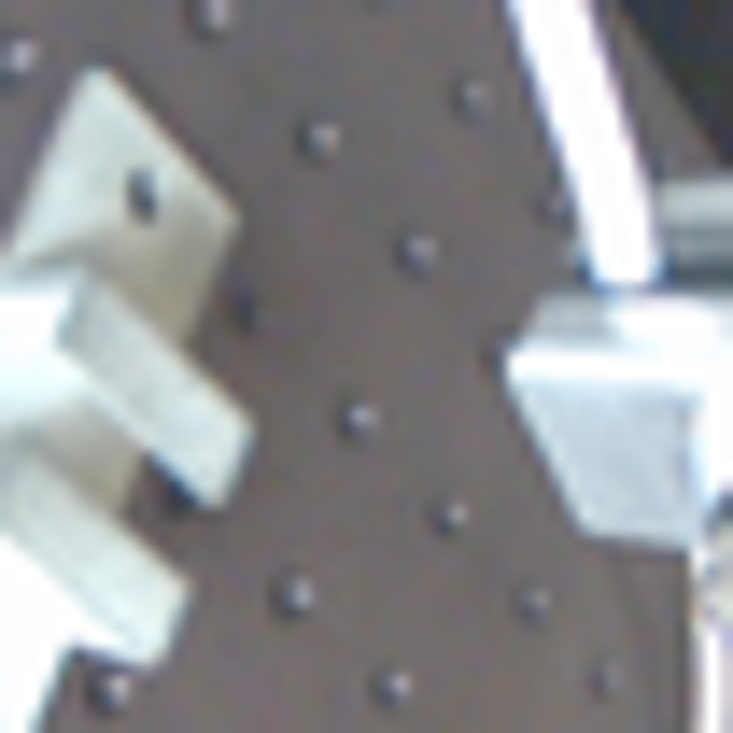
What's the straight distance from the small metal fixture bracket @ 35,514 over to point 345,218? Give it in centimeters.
8.3
